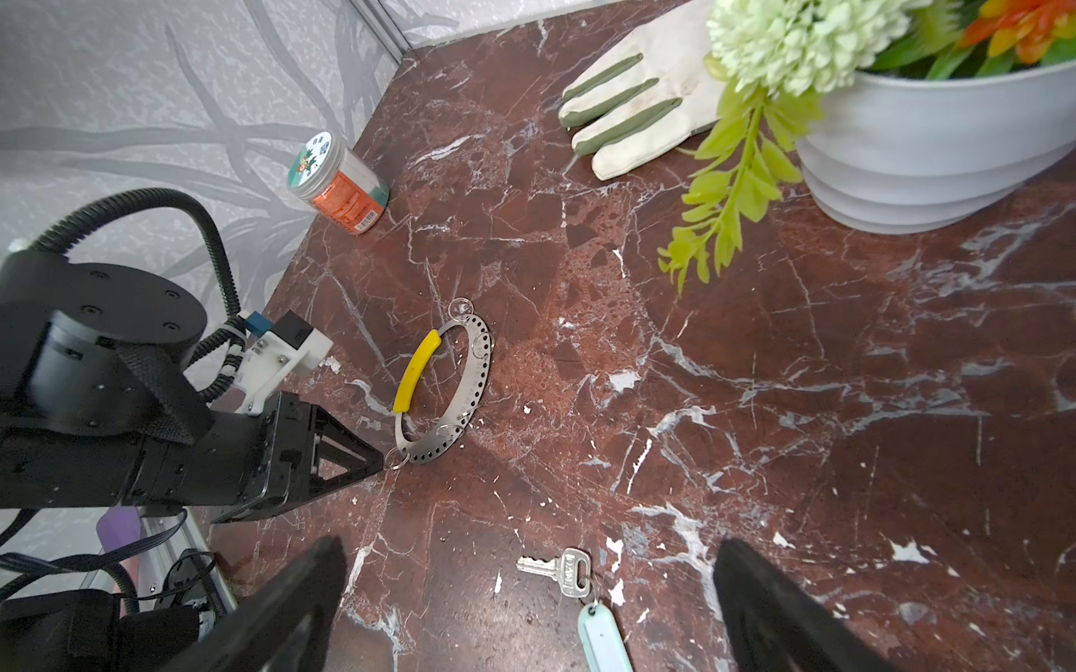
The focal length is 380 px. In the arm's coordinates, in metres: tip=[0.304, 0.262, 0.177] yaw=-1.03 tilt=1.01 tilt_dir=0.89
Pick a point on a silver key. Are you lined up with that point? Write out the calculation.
Silver key: pixel (569, 570)
Going straight down, the gripper lands at: (655, 542)
Gap right in the image ≈ -0.056 m
Gap up in the image ≈ -0.015 m
Image right, in the arm's axes = (cos(yaw), sin(yaw)) = (cos(-1.03), sin(-1.03)) = (0.515, -0.857)
Image up, in the arm's axes = (-sin(yaw), cos(yaw)) = (0.857, 0.515)
Move = gap right × image right + gap up × image up = -0.056 × (0.515, -0.857) + (-0.015) × (0.857, 0.515) = (-0.042, 0.040) m
Goal = tip + move = (0.304, 0.262) + (-0.042, 0.040) = (0.262, 0.302) m
Distance to move = √((-0.042)² + 0.040²) = 0.058 m
Lined up (within 0.02 m)? 0.058 ≥ 0.02, so no
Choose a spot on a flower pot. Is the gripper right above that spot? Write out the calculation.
Flower pot: pixel (913, 152)
Going straight down, the gripper lands at: (655, 542)
Gap right in the image ≈ 0.142 m
Gap up in the image ≈ 0.135 m
Image right, in the arm's axes = (cos(yaw), sin(yaw)) = (cos(-1.03), sin(-1.03)) = (0.515, -0.857)
Image up, in the arm's axes = (-sin(yaw), cos(yaw)) = (0.857, 0.515)
Move = gap right × image right + gap up × image up = 0.142 × (0.515, -0.857) + 0.135 × (0.857, 0.515) = (0.189, -0.052) m
Goal = tip + move = (0.304, 0.262) + (0.189, -0.052) = (0.493, 0.210) m
Distance to move = √(0.189² + (-0.052)²) = 0.196 m
Lined up (within 0.02 m)? 0.196 ≥ 0.02, so no
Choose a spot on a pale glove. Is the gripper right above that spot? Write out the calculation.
Pale glove: pixel (652, 92)
Going straight down, the gripper lands at: (655, 542)
Gap right in the image ≈ 0.053 m
Gap up in the image ≈ 0.324 m
Image right, in the arm's axes = (cos(yaw), sin(yaw)) = (cos(-1.03), sin(-1.03)) = (0.515, -0.857)
Image up, in the arm's axes = (-sin(yaw), cos(yaw)) = (0.857, 0.515)
Move = gap right × image right + gap up × image up = 0.053 × (0.515, -0.857) + 0.324 × (0.857, 0.515) = (0.305, 0.121) m
Goal = tip + move = (0.304, 0.262) + (0.305, 0.121) = (0.609, 0.383) m
Distance to move = √(0.305² + 0.121²) = 0.328 m
Lined up (within 0.02 m)? 0.328 ≥ 0.02, so no
